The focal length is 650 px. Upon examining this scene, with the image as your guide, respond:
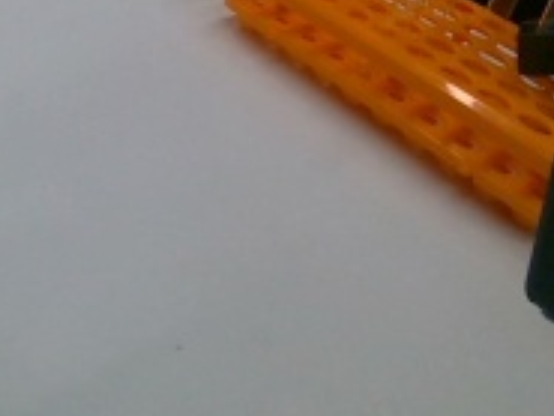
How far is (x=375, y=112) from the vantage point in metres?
0.380

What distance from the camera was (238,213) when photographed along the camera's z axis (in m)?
0.296

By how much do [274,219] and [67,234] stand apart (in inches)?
3.76

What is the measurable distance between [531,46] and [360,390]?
0.210m

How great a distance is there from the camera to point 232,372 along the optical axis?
0.234 metres

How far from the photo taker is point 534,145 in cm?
33.1

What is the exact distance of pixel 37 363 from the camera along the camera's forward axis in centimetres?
20.7

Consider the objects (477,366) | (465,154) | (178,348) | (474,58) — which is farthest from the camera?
(474,58)

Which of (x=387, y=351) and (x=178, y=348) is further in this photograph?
(x=387, y=351)

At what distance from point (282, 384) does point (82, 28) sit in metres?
0.243

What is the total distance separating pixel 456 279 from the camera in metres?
0.316

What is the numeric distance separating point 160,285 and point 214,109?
0.432 feet

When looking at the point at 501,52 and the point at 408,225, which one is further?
the point at 501,52

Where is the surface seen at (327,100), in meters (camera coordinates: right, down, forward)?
(0.028, -0.064, 0.396)

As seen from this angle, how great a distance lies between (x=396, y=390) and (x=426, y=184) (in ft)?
0.458

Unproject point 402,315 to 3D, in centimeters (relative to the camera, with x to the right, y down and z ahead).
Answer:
(4.9, 4.4, 28.6)

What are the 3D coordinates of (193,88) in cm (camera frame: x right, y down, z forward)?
(-4.7, -6.7, 36.0)

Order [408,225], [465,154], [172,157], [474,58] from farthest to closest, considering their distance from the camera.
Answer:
[474,58] → [465,154] → [408,225] → [172,157]

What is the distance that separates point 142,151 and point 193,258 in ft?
0.224

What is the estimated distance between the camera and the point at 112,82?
0.338m

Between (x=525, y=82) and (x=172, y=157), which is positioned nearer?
(x=172, y=157)

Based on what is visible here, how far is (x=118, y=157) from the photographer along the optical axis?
29.6 centimetres

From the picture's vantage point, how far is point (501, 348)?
293 mm
